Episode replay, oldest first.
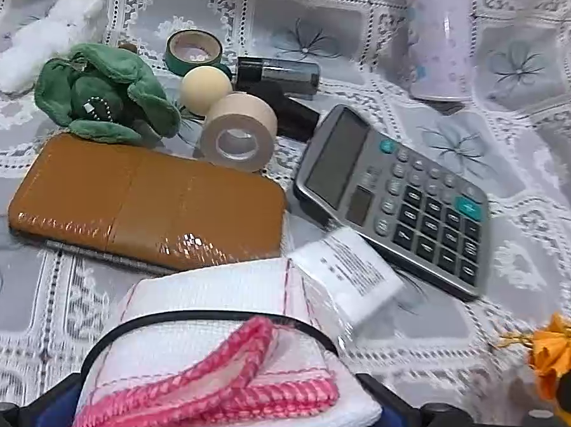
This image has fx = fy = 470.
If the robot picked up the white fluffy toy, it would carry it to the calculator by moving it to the right in the frame.
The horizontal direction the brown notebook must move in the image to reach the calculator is right.
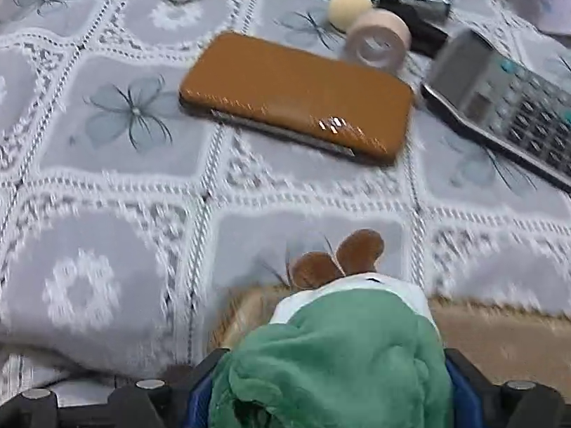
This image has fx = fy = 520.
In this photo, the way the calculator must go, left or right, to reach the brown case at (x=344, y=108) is left.
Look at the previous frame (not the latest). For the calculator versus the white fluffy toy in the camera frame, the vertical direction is down.
